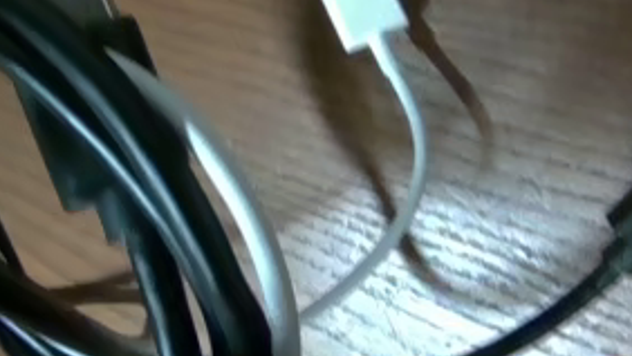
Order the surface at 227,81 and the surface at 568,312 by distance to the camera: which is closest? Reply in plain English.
The surface at 568,312, it seems.
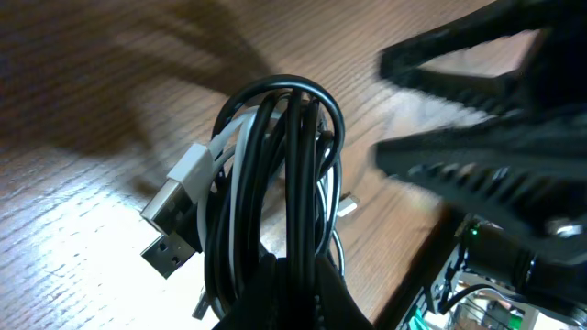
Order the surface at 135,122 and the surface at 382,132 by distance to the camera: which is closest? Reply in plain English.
The surface at 135,122, it seems.
